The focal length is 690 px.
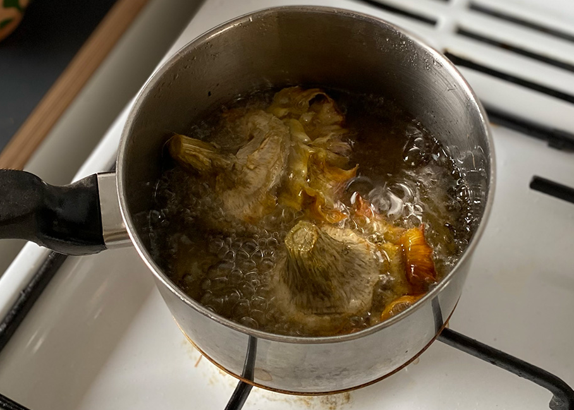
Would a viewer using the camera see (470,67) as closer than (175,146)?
No

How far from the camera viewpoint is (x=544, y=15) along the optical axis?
584mm

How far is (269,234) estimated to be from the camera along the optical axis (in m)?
0.45

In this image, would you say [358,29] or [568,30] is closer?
[358,29]

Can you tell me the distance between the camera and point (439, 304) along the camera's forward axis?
0.37m

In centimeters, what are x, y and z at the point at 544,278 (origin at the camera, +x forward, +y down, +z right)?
(50, 5, 19)

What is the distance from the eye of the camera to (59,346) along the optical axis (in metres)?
0.48

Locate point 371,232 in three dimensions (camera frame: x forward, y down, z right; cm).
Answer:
(44, 2, 5)

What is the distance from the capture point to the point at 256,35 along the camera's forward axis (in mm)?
457

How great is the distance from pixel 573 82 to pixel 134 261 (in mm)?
370

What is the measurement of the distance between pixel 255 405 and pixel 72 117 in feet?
0.99

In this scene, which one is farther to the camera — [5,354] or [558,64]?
[558,64]

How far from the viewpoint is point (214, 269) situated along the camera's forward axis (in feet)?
1.45

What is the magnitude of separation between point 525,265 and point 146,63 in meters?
0.41

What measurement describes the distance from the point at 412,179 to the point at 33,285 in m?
0.27

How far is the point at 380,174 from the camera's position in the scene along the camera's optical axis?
47cm

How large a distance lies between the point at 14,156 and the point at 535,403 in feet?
1.40

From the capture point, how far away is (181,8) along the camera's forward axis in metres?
0.71

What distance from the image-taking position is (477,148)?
1.35ft

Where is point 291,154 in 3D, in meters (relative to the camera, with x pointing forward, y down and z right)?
(0.45, -0.03, 0.00)

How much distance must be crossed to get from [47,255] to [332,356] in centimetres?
24
